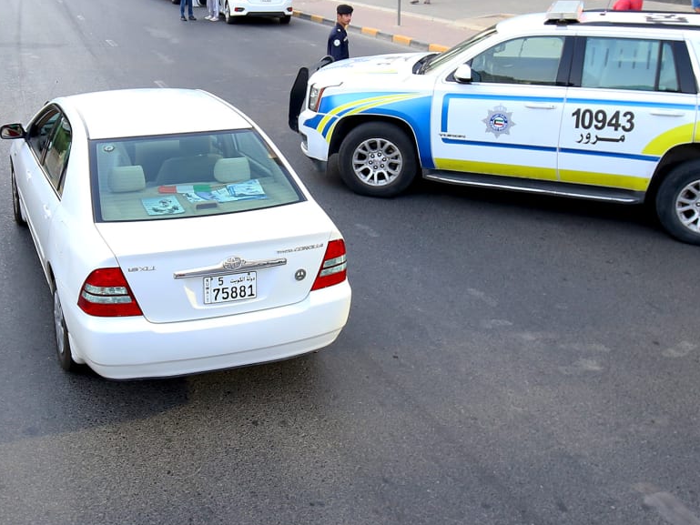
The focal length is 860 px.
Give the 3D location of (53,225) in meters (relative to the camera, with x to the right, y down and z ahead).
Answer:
(-1.78, -0.22, 4.96)

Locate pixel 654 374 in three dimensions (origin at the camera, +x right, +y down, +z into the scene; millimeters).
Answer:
(1744, 625, 5651)

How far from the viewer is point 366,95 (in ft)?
26.6

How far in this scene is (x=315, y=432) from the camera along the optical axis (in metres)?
4.78

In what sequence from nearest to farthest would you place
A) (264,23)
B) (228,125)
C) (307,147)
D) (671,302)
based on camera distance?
(228,125) < (671,302) < (307,147) < (264,23)

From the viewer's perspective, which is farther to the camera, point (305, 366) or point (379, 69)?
point (379, 69)

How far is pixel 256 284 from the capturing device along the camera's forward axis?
461 cm

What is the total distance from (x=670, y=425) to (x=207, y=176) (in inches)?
112

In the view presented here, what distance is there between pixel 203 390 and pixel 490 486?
5.35 feet

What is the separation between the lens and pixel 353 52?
16518 mm

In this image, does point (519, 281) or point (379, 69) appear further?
point (379, 69)

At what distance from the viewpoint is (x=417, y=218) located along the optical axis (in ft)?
26.2

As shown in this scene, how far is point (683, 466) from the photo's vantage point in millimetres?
4801

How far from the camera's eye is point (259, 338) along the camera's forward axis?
464 cm

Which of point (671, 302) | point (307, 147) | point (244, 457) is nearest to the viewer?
point (244, 457)

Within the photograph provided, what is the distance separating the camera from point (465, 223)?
7.98 m

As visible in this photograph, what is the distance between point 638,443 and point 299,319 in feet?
6.02

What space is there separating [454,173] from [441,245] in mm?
1117

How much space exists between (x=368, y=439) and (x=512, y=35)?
4567 millimetres

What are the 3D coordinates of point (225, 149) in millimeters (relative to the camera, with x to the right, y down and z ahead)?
(-778, -699, 5244)

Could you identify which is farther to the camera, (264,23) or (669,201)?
(264,23)

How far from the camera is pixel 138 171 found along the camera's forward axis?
4.93 m

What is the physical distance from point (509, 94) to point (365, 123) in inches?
51.7
